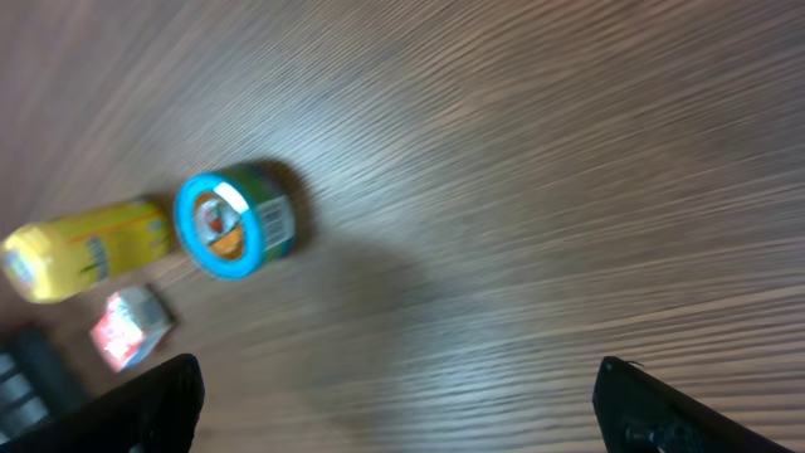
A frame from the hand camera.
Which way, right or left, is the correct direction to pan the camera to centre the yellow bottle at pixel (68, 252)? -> Left.
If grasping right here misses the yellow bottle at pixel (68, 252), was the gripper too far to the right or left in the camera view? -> Right.
